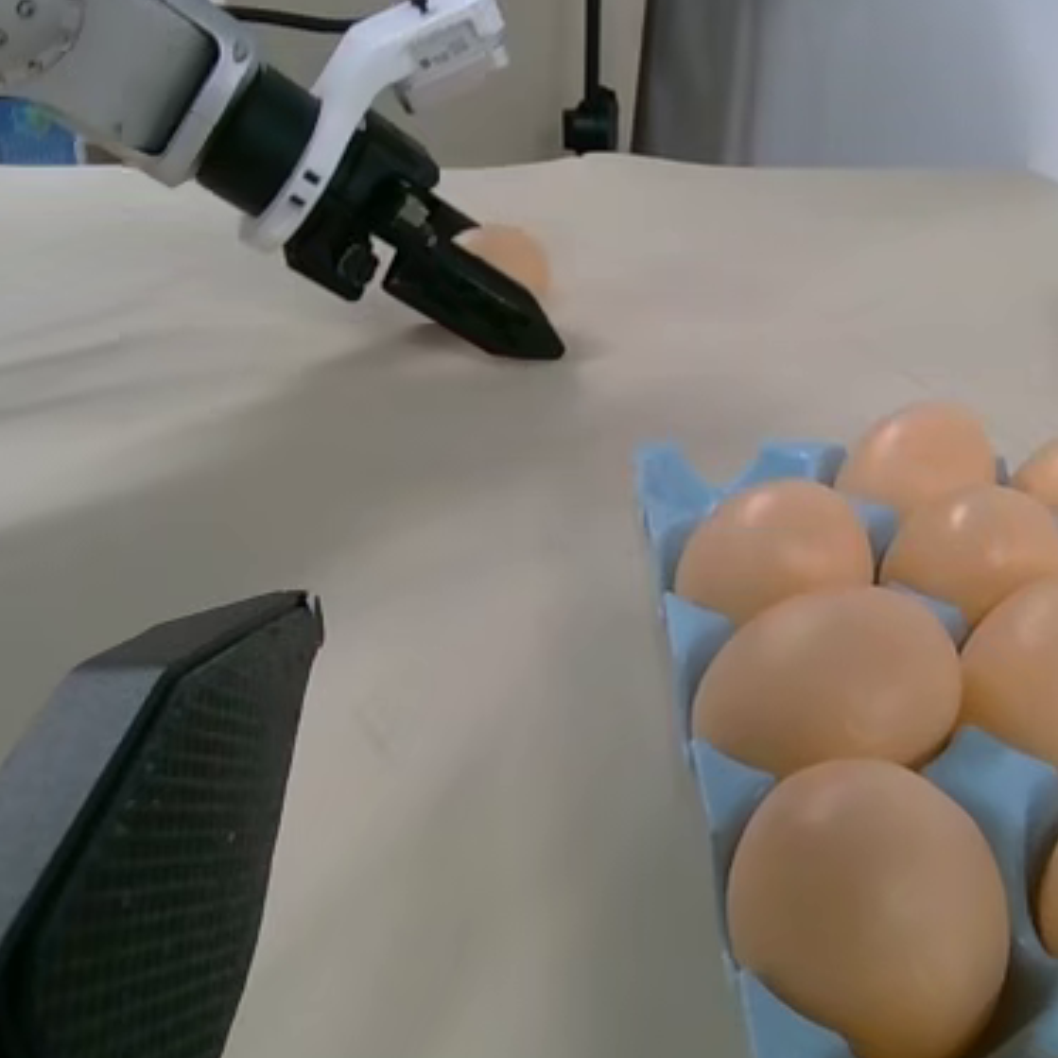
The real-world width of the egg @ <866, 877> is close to 4.3cm.
